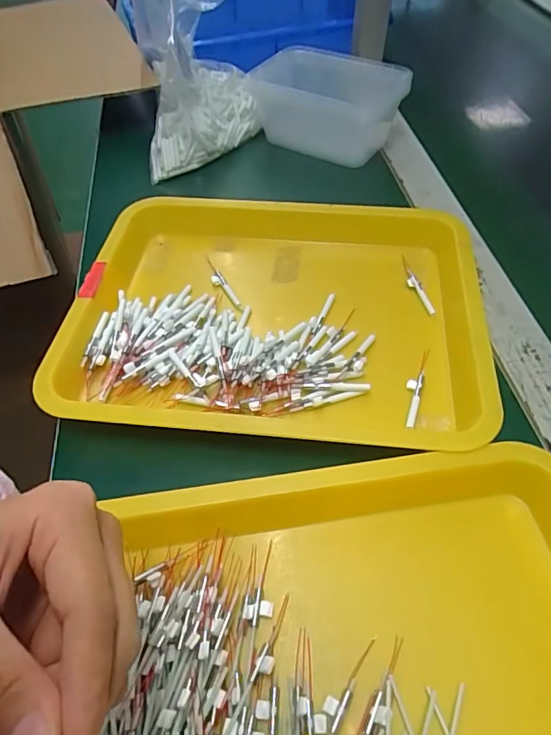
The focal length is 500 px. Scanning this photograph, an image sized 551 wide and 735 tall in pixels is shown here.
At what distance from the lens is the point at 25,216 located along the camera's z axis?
1.922 ft

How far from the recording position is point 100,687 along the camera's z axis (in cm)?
14.3

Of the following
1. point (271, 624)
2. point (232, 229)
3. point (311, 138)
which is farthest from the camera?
point (311, 138)

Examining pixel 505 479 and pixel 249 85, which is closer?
pixel 505 479

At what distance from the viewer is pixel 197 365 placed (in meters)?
0.393

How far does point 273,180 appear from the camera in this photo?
2.039 feet

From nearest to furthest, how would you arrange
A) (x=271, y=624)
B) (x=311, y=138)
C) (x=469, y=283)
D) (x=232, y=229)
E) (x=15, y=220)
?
(x=271, y=624)
(x=469, y=283)
(x=232, y=229)
(x=15, y=220)
(x=311, y=138)

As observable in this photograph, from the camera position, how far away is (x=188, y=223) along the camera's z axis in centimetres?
50.1

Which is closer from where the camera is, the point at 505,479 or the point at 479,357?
the point at 505,479

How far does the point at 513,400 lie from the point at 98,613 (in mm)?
334

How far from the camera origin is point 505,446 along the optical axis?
318 mm

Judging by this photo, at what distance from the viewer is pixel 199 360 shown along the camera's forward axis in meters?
0.394

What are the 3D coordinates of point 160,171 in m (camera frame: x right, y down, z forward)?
(-0.134, -0.228, 0.576)

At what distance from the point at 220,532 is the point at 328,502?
0.070m

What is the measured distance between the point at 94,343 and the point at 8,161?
0.321 m

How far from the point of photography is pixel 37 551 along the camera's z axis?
16.1cm

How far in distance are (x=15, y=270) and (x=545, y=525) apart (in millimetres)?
575

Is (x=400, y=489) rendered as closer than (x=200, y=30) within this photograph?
Yes

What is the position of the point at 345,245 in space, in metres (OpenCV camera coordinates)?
(0.070, -0.121, 0.495)

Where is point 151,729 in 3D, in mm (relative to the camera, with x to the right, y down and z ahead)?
(-62, 180, 247)

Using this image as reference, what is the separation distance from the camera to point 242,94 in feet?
1.970

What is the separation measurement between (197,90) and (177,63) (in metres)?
0.049

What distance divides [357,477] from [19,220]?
50.5cm
